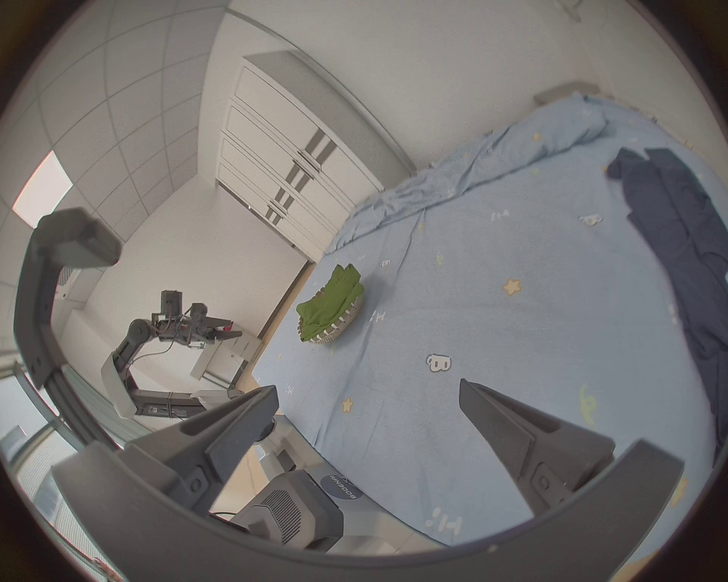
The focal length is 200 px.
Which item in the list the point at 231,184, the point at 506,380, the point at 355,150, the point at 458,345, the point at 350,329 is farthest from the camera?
the point at 231,184

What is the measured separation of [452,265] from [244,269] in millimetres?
3442

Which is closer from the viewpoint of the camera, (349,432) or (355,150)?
(349,432)

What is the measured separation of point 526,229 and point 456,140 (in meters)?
1.432

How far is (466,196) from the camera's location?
1.952ft

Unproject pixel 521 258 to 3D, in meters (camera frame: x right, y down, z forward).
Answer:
(0.319, -0.068, 0.325)

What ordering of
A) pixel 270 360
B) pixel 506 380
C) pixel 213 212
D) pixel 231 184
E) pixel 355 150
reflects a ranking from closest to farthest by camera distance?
1. pixel 506 380
2. pixel 270 360
3. pixel 355 150
4. pixel 231 184
5. pixel 213 212

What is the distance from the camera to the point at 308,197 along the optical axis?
68.13 inches

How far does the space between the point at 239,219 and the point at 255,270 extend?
3.293 feet

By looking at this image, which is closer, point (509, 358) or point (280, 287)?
point (509, 358)

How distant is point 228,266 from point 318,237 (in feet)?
6.156

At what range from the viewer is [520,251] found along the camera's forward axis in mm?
334

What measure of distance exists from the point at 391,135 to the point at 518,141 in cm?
131.6

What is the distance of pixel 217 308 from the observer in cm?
271.7

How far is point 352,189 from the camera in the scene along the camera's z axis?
148.7 centimetres

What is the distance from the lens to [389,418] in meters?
0.325

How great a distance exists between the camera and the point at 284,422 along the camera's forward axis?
498mm

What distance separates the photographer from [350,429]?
364mm

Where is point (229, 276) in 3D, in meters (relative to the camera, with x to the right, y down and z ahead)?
(-2.222, -0.267, 2.884)

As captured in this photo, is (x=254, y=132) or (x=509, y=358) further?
(x=254, y=132)

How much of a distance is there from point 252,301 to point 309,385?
3.036m

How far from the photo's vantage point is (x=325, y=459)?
1.139 ft

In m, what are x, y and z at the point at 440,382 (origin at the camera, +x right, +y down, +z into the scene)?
(0.134, 0.156, 0.307)
